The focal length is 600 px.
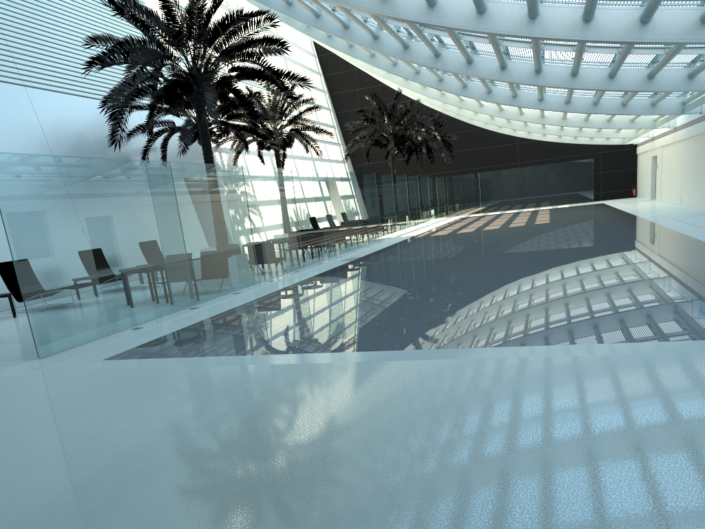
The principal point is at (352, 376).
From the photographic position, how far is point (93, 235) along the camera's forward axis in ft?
29.7

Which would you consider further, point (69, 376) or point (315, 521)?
point (69, 376)

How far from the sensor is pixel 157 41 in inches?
498

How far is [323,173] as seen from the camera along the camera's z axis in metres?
18.4

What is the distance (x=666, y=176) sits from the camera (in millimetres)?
28881

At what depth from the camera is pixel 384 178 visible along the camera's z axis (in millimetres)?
25207

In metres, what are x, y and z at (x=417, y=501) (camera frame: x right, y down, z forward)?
(0.34, 0.66, 3.15)

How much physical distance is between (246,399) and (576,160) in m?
39.7

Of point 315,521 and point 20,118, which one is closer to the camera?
point 315,521

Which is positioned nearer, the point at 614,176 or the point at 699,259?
the point at 699,259

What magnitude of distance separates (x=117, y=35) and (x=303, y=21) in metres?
7.66

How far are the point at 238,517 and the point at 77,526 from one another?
92cm

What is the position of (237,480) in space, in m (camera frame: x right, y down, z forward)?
(-0.70, 0.63, 3.65)

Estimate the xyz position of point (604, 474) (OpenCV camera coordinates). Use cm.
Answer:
(135, 52, 321)

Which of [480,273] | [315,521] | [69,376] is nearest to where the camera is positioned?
[315,521]

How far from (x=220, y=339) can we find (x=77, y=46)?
16.3 meters

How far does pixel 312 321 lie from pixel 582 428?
5.51 meters

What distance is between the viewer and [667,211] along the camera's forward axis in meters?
22.7

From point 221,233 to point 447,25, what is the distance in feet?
19.6

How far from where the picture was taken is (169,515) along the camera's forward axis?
3.31 m

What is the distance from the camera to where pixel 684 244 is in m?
12.6

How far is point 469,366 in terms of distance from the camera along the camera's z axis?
5462mm

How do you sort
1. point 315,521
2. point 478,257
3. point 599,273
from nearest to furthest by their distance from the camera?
1. point 315,521
2. point 599,273
3. point 478,257
